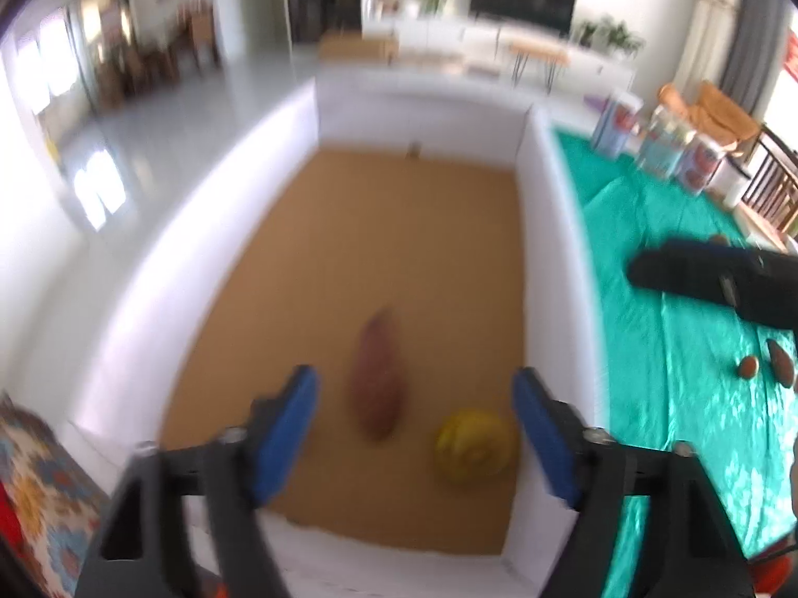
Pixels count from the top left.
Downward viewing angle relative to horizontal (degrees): 58
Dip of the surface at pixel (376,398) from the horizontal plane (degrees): 8
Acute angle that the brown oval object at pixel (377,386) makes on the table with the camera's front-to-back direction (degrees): 3
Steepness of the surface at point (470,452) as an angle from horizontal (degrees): 22
